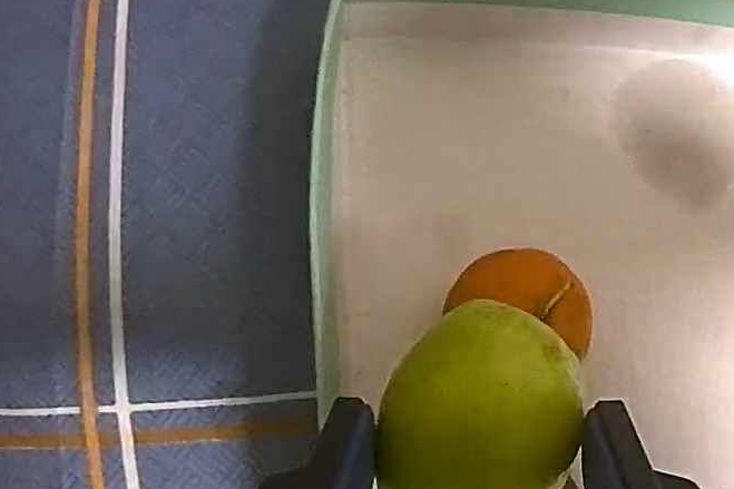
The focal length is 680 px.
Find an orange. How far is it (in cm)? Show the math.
Location: (529, 279)
Edges: (464, 270), (591, 314)
Size in the image = sqrt((591 - 464)^2 + (314 - 270)^2) = 134 px
Physical size: about 3.0 cm
Distance = focal length * physical size / size in the image = 680 * 3.0 / 134 = 15.2 cm
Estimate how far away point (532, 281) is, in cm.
14.9
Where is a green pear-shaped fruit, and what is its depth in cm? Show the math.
Location: (480, 409)
Edges: (384, 393), (561, 482)
Size in the image = sqrt((561 - 384)^2 + (482 - 393)^2) = 198 px
Physical size: about 3.6 cm
Distance = focal length * physical size / size in the image = 680 * 3.6 / 198 = 12.4 cm
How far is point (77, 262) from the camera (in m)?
0.156
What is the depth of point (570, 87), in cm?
19.6
